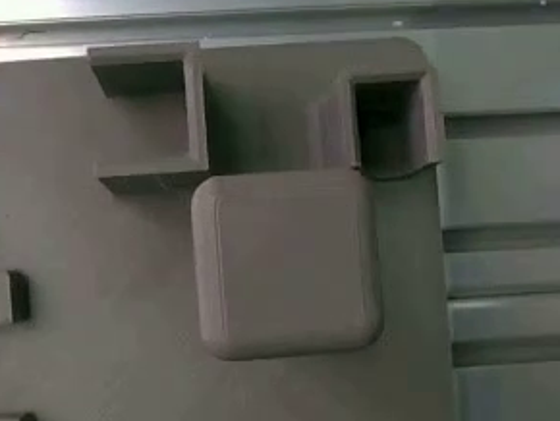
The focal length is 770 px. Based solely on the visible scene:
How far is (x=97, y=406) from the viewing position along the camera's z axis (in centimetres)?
24.7

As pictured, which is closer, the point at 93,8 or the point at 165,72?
the point at 165,72

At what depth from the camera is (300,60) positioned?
264 mm

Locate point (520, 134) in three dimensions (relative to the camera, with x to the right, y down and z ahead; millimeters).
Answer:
(84, -26, 278)

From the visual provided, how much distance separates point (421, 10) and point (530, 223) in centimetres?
8.4

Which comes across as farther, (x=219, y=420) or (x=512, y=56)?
(x=512, y=56)

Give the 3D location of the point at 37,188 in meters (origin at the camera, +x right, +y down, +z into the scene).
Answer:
(-0.081, -0.007, 0.251)

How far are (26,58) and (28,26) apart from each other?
0.037 ft

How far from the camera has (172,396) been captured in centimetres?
25.0

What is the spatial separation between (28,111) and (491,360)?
18.1 cm

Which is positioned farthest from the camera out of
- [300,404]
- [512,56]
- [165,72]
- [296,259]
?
[512,56]

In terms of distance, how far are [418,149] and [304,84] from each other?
4.9cm

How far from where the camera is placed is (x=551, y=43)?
0.921 ft

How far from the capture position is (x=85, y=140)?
9.99 inches

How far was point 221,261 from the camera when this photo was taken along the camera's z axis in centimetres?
11.7

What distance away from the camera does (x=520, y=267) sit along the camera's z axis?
0.274 m

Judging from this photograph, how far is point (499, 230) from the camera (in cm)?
27.4

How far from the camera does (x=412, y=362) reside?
26.0cm

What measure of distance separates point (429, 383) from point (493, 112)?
3.81 inches

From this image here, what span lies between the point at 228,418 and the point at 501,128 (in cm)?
13.8

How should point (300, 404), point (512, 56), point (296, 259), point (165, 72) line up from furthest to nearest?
point (512, 56), point (300, 404), point (165, 72), point (296, 259)

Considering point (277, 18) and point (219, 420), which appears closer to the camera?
point (219, 420)

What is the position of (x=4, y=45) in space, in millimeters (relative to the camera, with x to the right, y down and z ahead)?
(-96, -57, 262)
